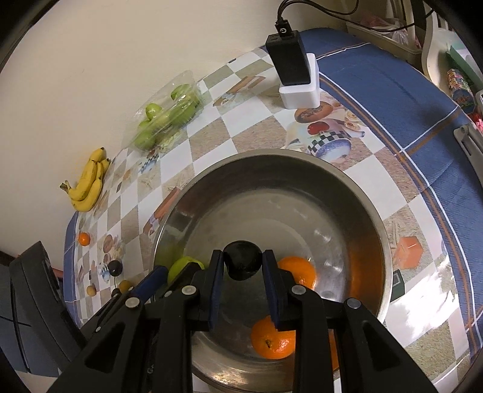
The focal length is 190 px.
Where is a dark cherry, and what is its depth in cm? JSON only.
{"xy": [242, 255], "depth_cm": 11.9}
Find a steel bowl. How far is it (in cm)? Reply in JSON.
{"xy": [289, 202], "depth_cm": 17.3}
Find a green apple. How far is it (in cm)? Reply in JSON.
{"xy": [153, 108], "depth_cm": 33.3}
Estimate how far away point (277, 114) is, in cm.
22.0
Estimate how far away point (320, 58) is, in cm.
22.4
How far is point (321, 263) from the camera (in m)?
0.144
